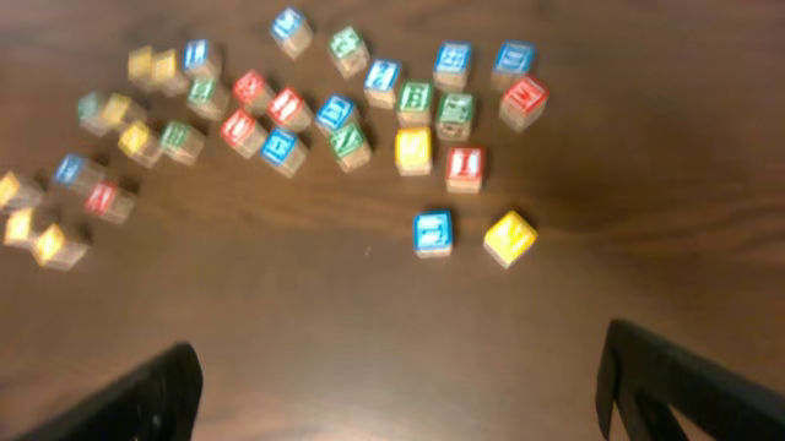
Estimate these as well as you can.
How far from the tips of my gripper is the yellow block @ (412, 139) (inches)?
about 11.7 in
